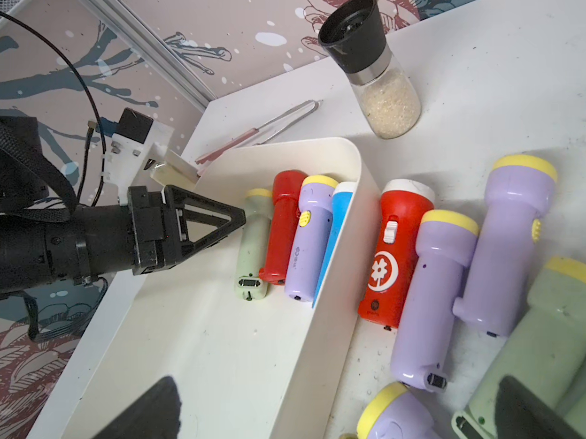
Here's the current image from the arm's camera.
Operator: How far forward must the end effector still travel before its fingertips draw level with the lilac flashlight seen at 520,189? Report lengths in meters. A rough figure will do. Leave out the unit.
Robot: 0.15
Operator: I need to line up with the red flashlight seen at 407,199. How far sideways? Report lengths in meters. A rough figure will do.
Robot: 0.06 to the right
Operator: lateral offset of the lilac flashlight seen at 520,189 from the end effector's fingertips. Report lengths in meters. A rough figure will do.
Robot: 0.13 to the right
